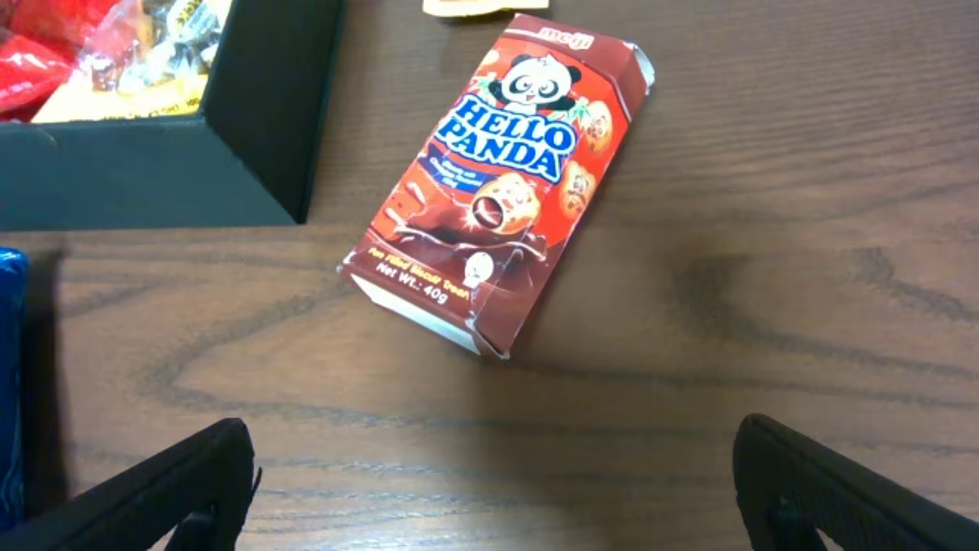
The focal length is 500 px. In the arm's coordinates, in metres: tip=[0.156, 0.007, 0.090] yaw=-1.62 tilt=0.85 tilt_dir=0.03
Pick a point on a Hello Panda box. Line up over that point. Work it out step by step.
Hello Panda box: pixel (505, 170)
Spot straight below the gripper: (508, 474)
Offset right in the image ≈ 0.001 m
Offset up in the image ≈ 0.105 m
Image right, in the arm's axes = (cos(yaw), sin(yaw)) = (cos(-1.62), sin(-1.62)) = (-0.049, -0.999)
Image up, in the arm's axes = (-sin(yaw), cos(yaw)) = (0.999, -0.049)
Move = offset right * image right + offset up * image up = 0.001 * (-0.049, -0.999) + 0.105 * (0.999, -0.049) = (0.105, -0.006) m
Target = tip + move = (0.156, 0.007) + (0.105, -0.006) = (0.261, 0.001) m
Distance to move = sqrt(0.105^2 + (-0.006)^2) = 0.105 m
Lined up already (within 0.02 m)? 0.105 >= 0.02, so no
